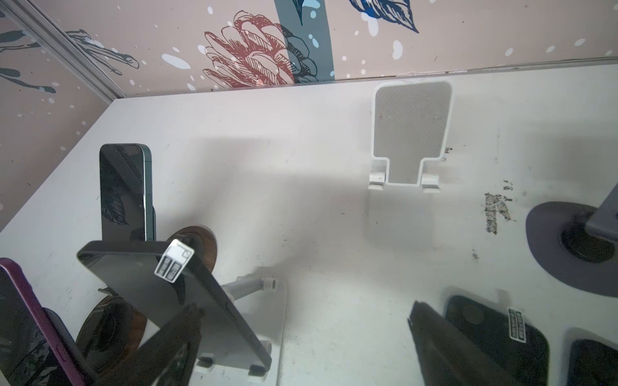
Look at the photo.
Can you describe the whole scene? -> A white tabletop holds several phones, some propped up on the left and others at the lower right, along with a white stand that has nothing on it near the back. A dark round-based object sits at the right edge, and there are some worn, dirty marks on the table surface. Behind it is a pinkish wall decorated with a red flower drawing, blue leaf shapes and white spots.
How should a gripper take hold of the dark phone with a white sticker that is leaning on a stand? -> Grip it gently by its side edges and lift it away from the stand without pressing on the screen or dragging the stand along.
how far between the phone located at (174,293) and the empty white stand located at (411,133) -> 213 millimetres.
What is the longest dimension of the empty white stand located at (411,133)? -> 95 millimetres.
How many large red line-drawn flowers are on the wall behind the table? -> One flower
